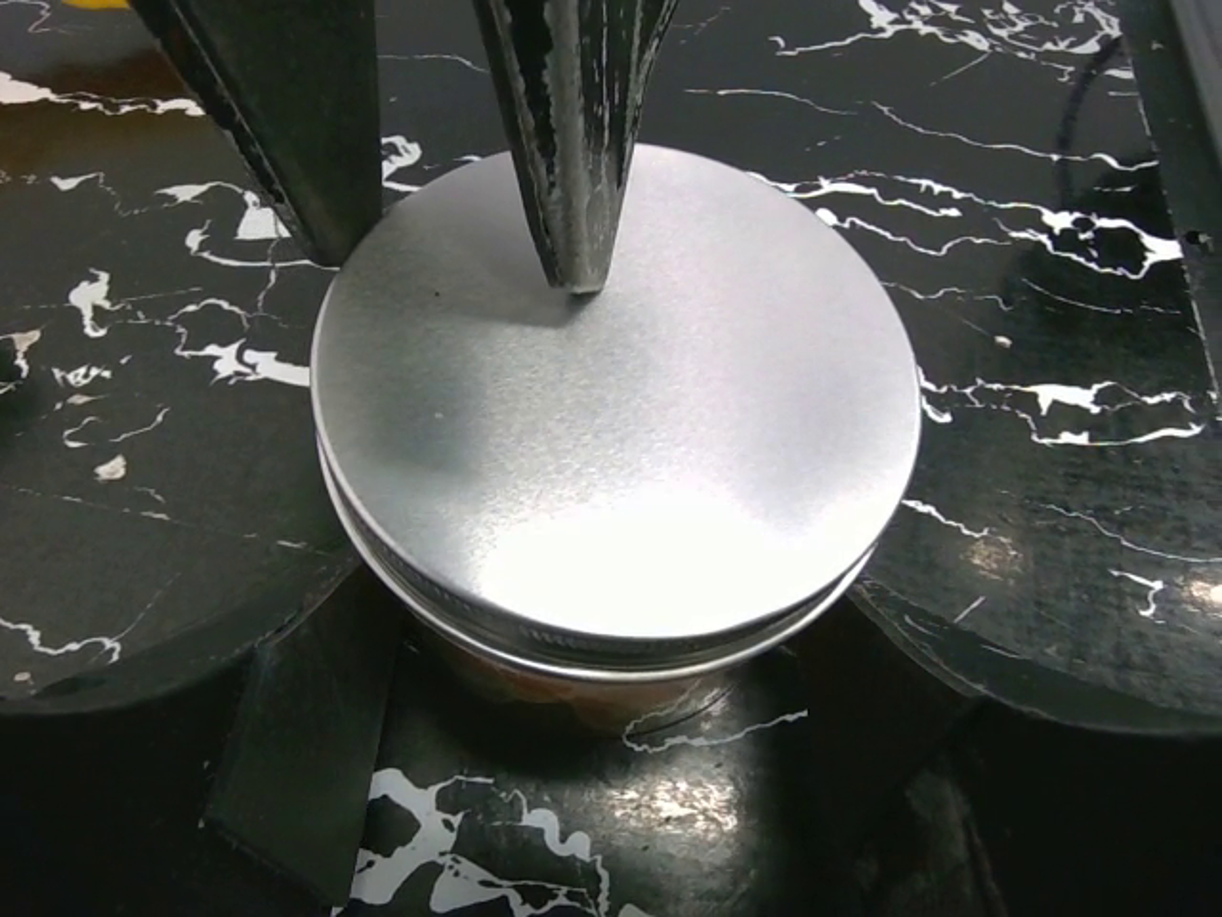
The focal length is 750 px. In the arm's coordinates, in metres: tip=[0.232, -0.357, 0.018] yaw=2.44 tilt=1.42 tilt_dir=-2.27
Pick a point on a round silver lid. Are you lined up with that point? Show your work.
Round silver lid: at (669, 457)
Going straight down, the gripper lands at: (604, 561)
Error right in the image ≈ 0.007 m
Error up in the image ≈ -0.013 m, after correcting for the viewing angle (in raw pixels, the point is above the landing spot)
Image right, in the arm's axes = (cos(yaw), sin(yaw)) = (cos(2.44), sin(2.44)) = (-0.764, 0.645)
Image up, in the arm's axes = (-sin(yaw), cos(yaw)) = (-0.645, -0.764)
Move = error right * image right + error up * image up = 0.007 * (-0.764, 0.645) + (-0.013) * (-0.645, -0.764) = (0.003, 0.014) m
Goal = tip + move = (0.232, -0.357) + (0.003, 0.014) = (0.235, -0.343) m
Length of the move = sqrt(0.003^2 + 0.014^2) = 0.014 m
Lined up (within 0.02 m)? 0.014 < 0.02, so yes
